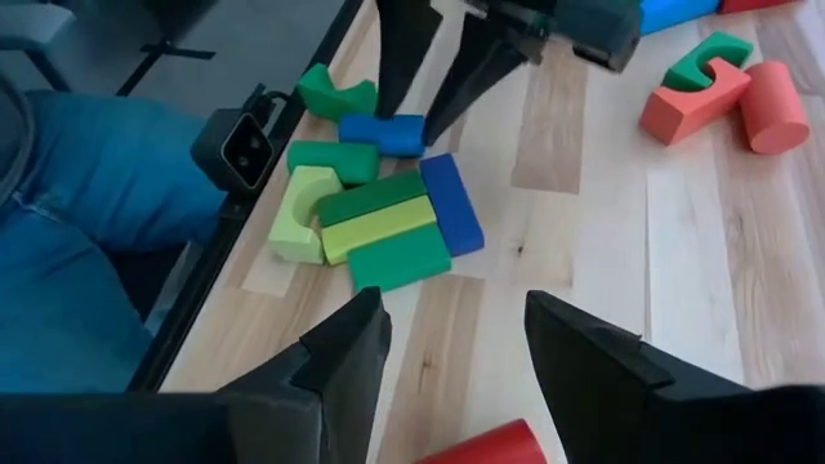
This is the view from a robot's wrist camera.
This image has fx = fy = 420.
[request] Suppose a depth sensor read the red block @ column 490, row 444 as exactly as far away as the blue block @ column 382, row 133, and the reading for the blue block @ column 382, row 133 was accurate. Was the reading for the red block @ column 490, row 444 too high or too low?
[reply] too high
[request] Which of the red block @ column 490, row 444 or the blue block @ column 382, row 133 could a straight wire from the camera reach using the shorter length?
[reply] the red block
